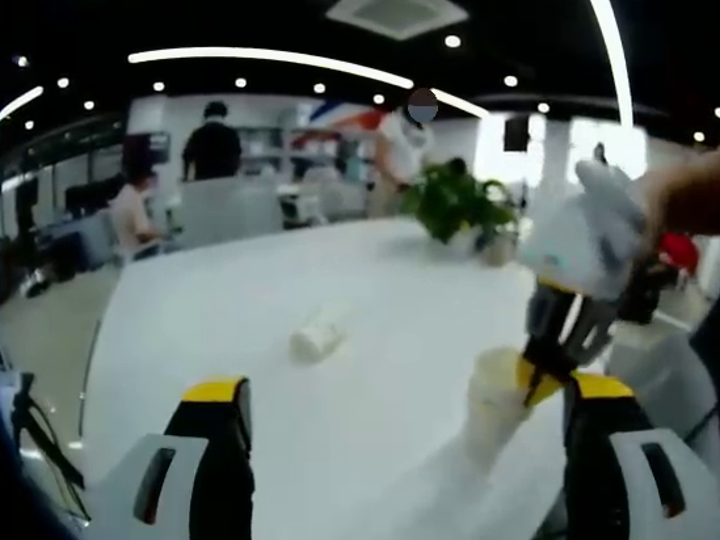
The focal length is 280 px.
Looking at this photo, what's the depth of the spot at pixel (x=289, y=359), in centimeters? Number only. 42.6
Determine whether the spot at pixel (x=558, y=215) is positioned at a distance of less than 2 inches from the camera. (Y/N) N.
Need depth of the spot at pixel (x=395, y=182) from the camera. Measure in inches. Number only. 62.8
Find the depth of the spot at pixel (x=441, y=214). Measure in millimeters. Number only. 815
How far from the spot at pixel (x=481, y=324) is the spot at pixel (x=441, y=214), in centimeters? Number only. 41.1
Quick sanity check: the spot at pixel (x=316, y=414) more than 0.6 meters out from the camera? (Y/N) N.
